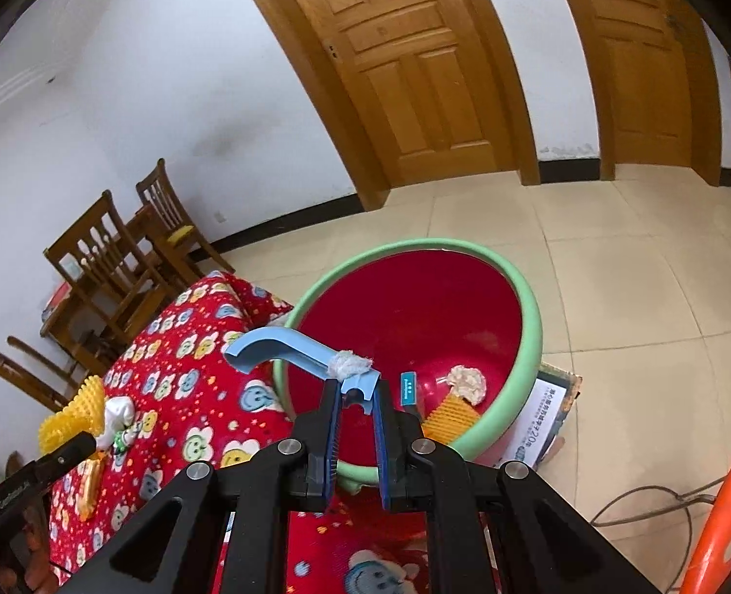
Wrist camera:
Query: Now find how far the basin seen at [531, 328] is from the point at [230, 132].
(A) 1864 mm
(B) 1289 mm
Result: (A)
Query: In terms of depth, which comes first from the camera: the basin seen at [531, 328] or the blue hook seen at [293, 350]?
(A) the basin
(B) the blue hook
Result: (B)
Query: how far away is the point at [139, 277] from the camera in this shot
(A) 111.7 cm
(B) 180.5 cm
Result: (A)
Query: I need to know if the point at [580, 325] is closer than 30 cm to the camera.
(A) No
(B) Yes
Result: (A)
